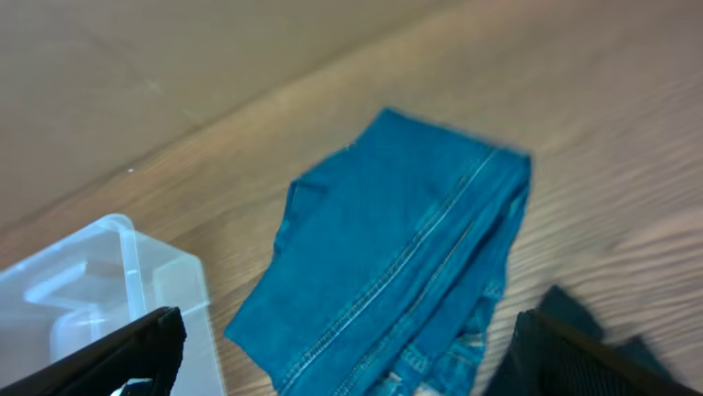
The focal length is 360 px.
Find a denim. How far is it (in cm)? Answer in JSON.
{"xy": [359, 322], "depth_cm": 33.3}
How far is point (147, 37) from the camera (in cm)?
41.6
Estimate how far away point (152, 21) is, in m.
0.402
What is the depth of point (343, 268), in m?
0.360
